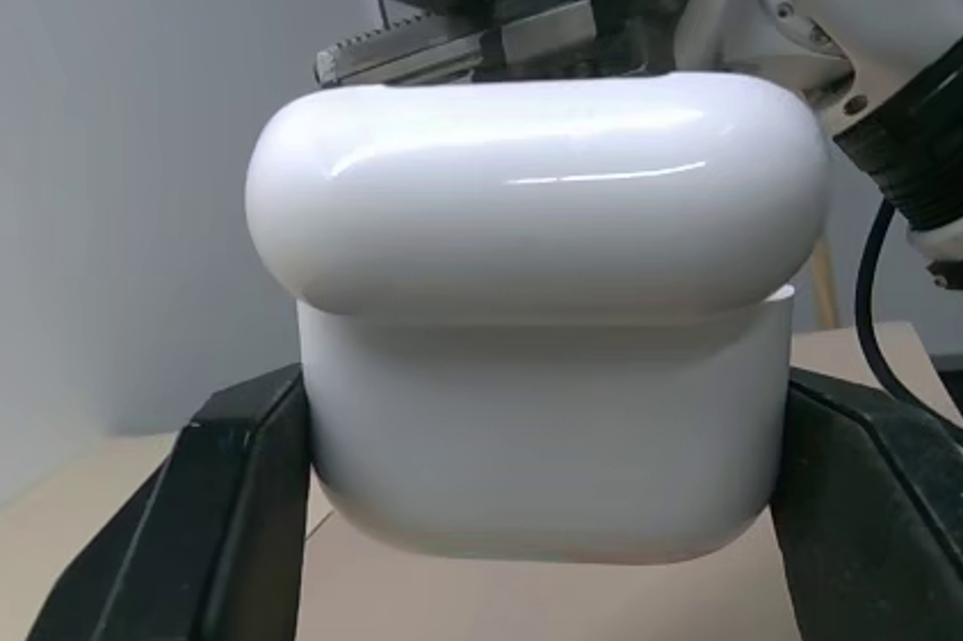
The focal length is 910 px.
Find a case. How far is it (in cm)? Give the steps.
Pixel: (539, 347)
Opposite edges: (297, 318), (790, 318)
Size in the image = 790 - 297 = 493 px
Actual size: about 4.7 cm
Distance from the camera = focal length * actual size / size in the image = 910 * 4.7 / 493 = 8.7 cm
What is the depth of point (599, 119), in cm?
7.2
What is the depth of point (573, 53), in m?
0.152
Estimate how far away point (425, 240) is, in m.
0.073
